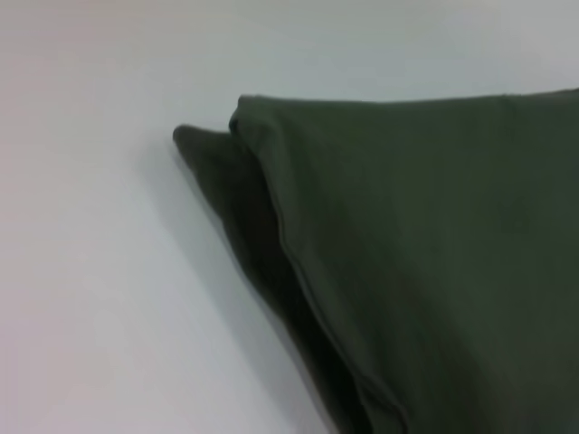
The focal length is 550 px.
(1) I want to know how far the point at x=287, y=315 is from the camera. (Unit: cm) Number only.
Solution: 24.2
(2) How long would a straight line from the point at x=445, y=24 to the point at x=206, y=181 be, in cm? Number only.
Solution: 34.5
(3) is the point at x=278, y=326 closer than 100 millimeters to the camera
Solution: Nope.
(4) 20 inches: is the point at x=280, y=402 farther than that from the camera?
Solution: Nope.
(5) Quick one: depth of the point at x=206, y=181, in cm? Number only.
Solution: 27.6
